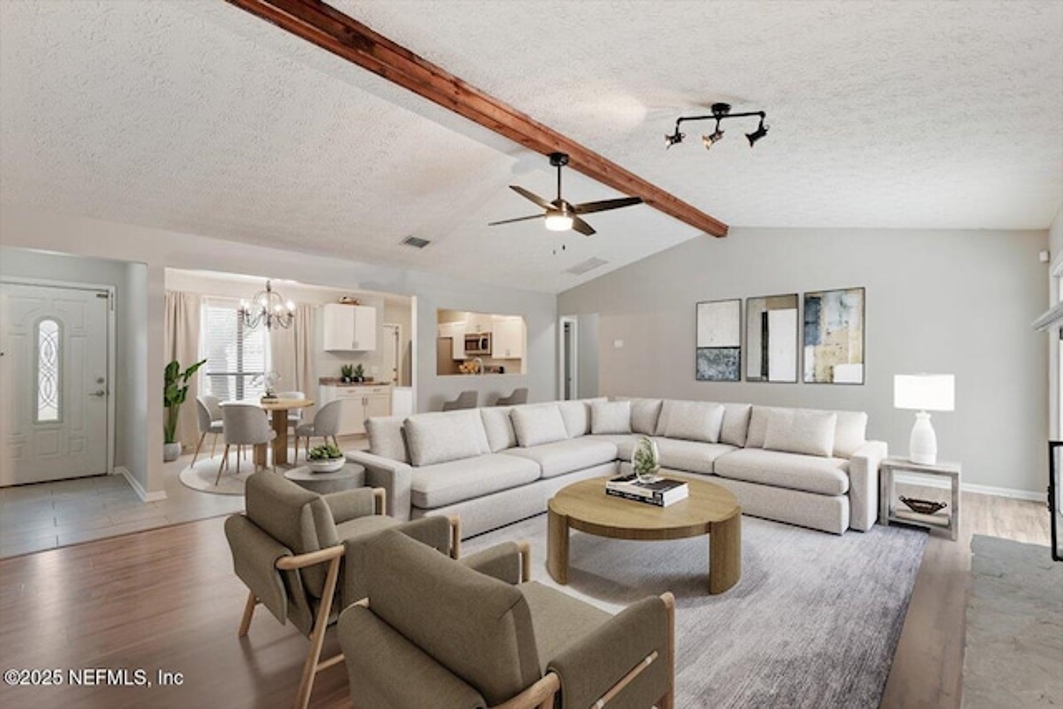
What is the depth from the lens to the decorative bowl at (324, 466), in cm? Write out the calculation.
Edge pixels: (307, 466), (345, 461)
Real size across the view: about 25.9 cm
Size in pixels = sqrt((345 - 307)^2 + (466 - 461)^2) = 38 px
Focal length: about 520 px
Distance from the camera = focal length * real size / size in pixels = 520 * 25.9 / 38 = 354.4 cm
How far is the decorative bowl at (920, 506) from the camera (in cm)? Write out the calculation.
Edge pixels: (899, 499), (946, 507)
Real size across the view: about 36.8 cm
Size in pixels = sqrt((946 - 899)^2 + (507 - 499)^2) = 48 px
Distance from the camera = focal length * real size / size in pixels = 520 * 36.8 / 48 = 398.7 cm
